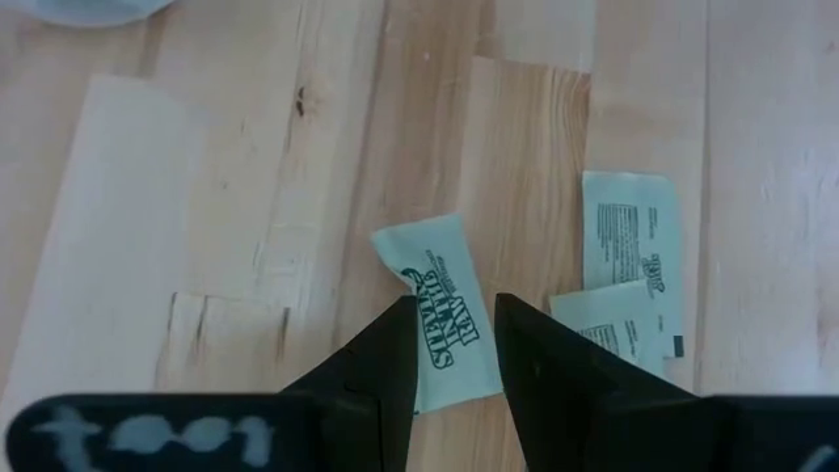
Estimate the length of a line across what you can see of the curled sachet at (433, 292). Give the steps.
True size ≈ 5.8 cm
Edges: (416, 222), (460, 403)
Apparent size = √((460 - 416)² + (403 - 222)²) = 186 px
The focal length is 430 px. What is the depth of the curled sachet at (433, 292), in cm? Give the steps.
Depth = focal length × true size / apparent size = 430 × 5.8 / 186 = 13.4 cm
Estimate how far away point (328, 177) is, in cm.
14.0
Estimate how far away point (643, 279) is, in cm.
13.8
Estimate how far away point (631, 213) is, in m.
0.143
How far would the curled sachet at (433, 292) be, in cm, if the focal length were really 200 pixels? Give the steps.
Depth = focal length × true size / apparent size = 200 × 5.8 / 186 = 6.2 cm
